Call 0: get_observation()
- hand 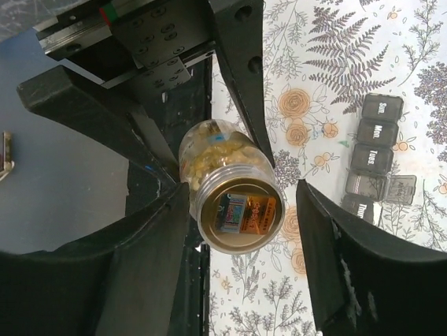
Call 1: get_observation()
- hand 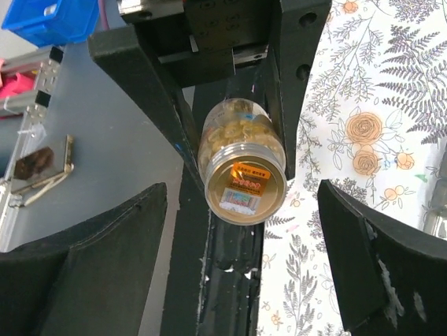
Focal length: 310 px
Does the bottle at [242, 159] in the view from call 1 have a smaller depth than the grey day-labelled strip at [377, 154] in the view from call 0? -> yes
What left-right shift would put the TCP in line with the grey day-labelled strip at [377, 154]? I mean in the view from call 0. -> 13.8 cm right
